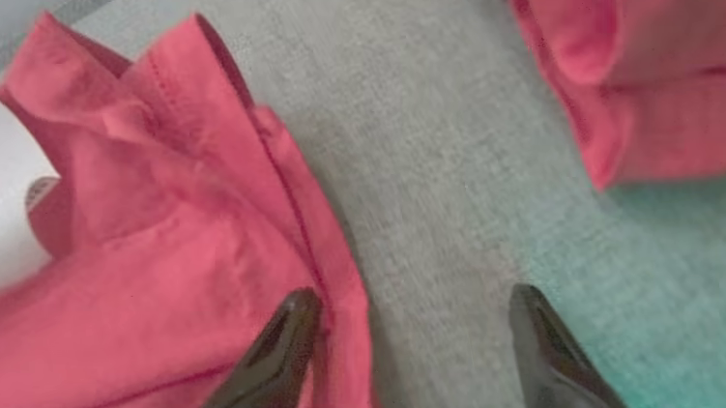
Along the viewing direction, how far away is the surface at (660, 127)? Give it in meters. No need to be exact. 0.08 m
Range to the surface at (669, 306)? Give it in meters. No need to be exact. 0.08 m
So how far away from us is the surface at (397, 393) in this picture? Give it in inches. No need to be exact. 4 in
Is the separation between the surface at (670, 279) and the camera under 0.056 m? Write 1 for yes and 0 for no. 0
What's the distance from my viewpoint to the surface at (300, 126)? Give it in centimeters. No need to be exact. 14 cm
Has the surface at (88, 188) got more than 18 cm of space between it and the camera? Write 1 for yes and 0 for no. 0
